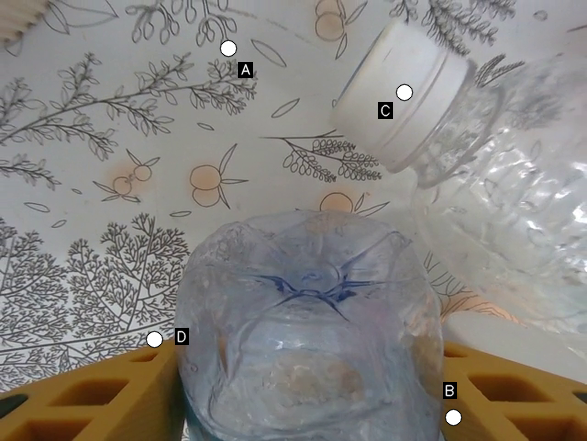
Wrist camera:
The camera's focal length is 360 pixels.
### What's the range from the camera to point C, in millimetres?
80 mm

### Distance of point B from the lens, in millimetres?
64 mm

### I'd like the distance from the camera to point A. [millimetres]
120 mm

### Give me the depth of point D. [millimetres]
141 mm

